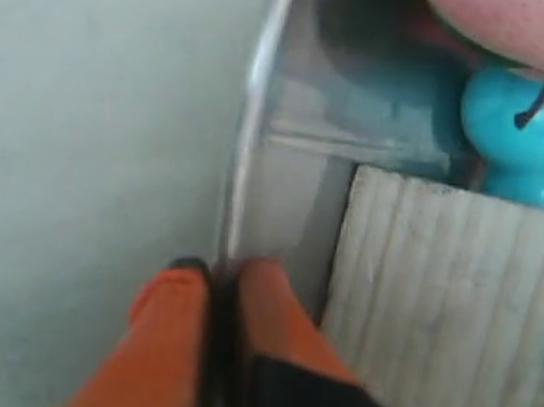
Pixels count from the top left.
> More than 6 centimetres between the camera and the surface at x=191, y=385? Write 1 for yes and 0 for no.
1
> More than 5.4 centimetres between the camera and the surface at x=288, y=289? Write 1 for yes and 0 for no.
1
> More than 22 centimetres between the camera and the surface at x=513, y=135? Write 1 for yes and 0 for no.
0
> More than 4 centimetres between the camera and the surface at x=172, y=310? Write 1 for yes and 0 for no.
1
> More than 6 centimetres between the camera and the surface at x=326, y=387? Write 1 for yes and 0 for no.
1
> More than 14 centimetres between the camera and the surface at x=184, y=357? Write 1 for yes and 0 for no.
0
